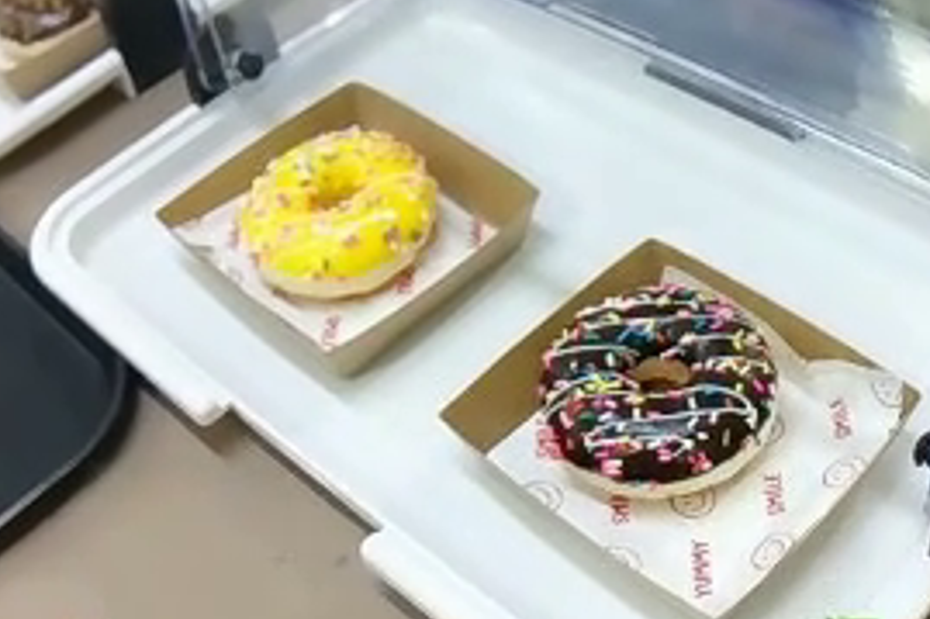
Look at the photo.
For the yellow donut, the width is 0.088 m.
